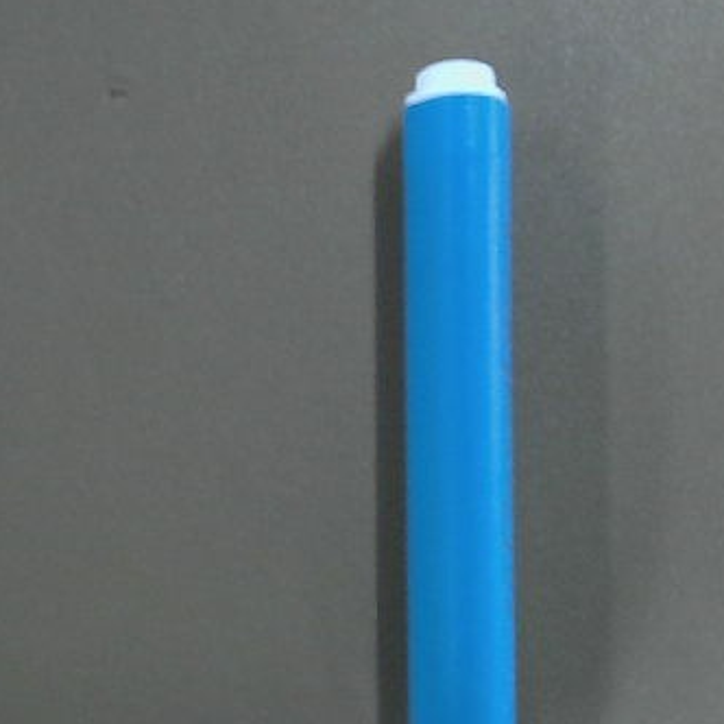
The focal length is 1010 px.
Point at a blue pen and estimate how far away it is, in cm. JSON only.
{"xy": [463, 448], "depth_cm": 13.2}
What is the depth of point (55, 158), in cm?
15.5
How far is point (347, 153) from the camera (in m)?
0.157
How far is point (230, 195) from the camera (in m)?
0.156
